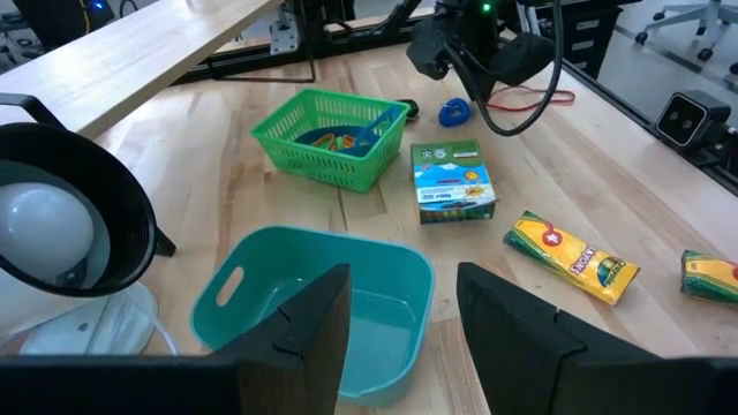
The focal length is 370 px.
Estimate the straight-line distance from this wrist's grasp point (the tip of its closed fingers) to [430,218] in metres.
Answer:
0.248

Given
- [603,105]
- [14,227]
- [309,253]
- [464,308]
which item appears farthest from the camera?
[603,105]

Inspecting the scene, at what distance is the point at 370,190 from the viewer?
0.408m

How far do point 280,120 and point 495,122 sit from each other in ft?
0.886

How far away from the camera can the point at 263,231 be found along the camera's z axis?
292 mm

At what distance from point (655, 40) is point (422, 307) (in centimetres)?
316.6

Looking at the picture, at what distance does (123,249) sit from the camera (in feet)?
0.861

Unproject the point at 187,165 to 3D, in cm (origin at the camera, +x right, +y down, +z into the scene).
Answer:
(-24.1, -5.9, 48.4)

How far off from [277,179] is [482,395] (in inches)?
12.32

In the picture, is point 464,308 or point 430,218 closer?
point 464,308

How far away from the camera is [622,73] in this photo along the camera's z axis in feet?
7.424

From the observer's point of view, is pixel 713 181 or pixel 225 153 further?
pixel 225 153

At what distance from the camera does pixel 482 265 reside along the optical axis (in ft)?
1.054

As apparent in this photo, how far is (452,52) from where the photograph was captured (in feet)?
1.347

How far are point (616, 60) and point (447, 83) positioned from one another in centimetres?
245.3

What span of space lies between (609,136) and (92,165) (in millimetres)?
501

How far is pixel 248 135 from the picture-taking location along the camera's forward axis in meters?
0.521

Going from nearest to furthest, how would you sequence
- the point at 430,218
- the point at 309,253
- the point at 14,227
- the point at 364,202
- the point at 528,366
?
the point at 528,366
the point at 14,227
the point at 309,253
the point at 430,218
the point at 364,202

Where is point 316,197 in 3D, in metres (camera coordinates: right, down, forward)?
(-0.061, -0.015, 0.409)

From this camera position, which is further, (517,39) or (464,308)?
(517,39)

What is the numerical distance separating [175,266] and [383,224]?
0.205 metres

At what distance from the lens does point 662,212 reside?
0.339 metres

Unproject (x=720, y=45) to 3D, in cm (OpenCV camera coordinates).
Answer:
(217.3, -103.5, 231.4)

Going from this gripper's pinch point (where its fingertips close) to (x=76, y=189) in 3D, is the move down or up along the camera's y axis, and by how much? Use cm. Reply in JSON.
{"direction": "up", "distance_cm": 3.3}

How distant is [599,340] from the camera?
2.46 inches

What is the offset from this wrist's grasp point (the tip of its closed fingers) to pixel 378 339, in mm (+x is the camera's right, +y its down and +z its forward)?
(-5, 78, 173)

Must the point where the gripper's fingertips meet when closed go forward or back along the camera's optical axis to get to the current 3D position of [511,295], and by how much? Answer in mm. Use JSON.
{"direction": "back", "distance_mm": 28}
